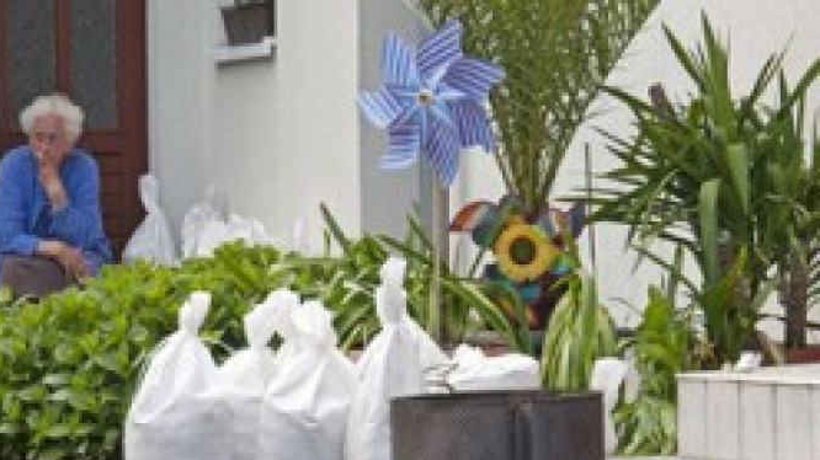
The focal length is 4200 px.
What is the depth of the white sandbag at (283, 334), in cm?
1403.1
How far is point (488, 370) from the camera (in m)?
13.945
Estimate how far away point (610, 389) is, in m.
14.258
